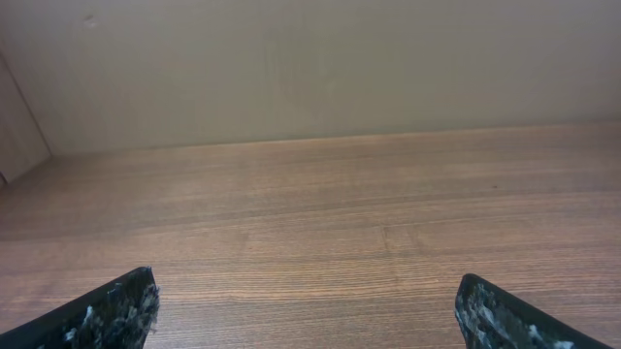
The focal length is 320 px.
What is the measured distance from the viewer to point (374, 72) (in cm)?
57.7

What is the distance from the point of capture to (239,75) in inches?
22.85

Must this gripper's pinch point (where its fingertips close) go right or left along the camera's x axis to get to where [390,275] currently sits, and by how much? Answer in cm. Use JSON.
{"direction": "right", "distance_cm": 8.1}

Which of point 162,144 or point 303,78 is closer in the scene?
point 303,78

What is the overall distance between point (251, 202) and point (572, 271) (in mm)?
372

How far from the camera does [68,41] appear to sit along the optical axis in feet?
1.81

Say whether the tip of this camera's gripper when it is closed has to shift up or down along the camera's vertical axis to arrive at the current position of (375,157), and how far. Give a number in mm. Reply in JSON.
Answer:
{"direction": "up", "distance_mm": 64}

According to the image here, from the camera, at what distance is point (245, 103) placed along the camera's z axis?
60.6cm

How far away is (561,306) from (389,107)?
0.42 m

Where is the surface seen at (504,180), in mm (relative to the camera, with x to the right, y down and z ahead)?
(278, 8, 449)

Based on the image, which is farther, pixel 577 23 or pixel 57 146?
pixel 57 146

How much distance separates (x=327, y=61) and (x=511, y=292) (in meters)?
0.45

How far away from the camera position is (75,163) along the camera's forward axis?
60.7 cm

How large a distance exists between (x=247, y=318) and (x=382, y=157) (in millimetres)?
348

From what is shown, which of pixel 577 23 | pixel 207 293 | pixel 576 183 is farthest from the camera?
pixel 577 23

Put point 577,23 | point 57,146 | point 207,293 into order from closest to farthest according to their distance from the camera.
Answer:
1. point 207,293
2. point 577,23
3. point 57,146

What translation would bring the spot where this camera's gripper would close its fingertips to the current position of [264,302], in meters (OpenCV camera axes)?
(-0.043, 0.087, 0.201)

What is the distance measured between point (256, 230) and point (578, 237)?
364 mm

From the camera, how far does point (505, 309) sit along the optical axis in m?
0.07

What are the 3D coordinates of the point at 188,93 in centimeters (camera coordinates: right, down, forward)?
(-23.2, -15.6, 59.6)

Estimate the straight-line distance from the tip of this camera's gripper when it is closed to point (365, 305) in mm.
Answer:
215

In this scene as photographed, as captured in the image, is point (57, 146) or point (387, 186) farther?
point (57, 146)

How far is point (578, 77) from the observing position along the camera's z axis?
580 mm

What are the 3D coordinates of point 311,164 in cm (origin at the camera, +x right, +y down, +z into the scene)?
(0.2, -1.9, 53.2)

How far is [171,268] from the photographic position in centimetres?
34.4

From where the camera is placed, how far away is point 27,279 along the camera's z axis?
34.5 cm

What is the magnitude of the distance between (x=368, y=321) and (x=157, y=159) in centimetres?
49.6
